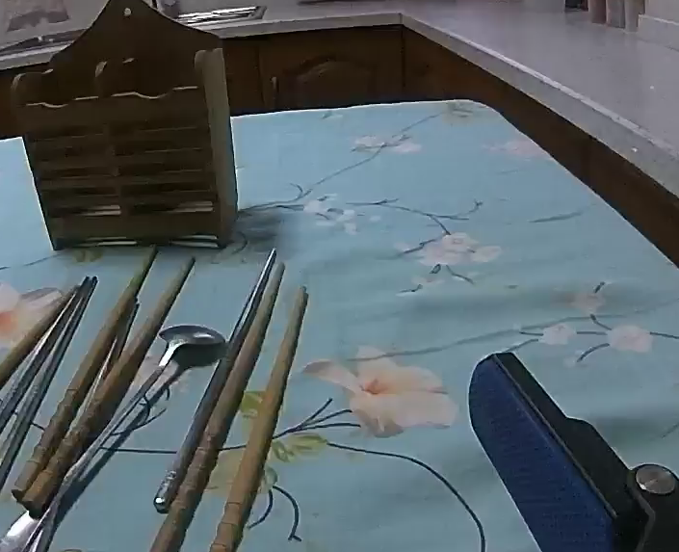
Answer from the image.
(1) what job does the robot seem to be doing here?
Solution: sorting or putting away utensils
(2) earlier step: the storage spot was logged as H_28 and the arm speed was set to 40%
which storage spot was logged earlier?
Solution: spot H_28
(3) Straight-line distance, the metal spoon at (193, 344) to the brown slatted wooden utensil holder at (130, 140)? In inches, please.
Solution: 6.2in
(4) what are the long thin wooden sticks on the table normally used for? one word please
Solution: eating
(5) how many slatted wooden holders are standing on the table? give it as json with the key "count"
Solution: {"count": 1}
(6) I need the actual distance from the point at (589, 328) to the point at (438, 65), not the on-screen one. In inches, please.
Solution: 33.5in
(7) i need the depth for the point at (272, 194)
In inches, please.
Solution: 19.4in
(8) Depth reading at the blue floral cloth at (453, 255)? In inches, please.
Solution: 15.2in
